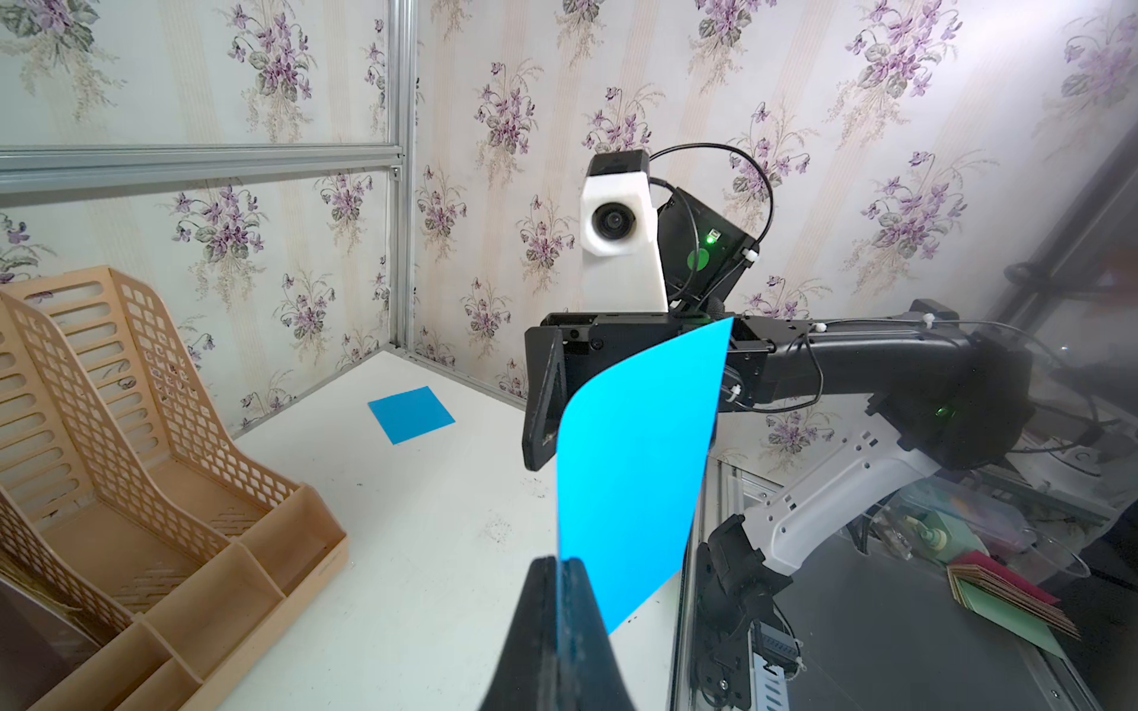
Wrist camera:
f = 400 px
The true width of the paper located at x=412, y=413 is 11.5 centimetres.
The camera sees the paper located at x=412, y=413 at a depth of 75.7 centimetres.
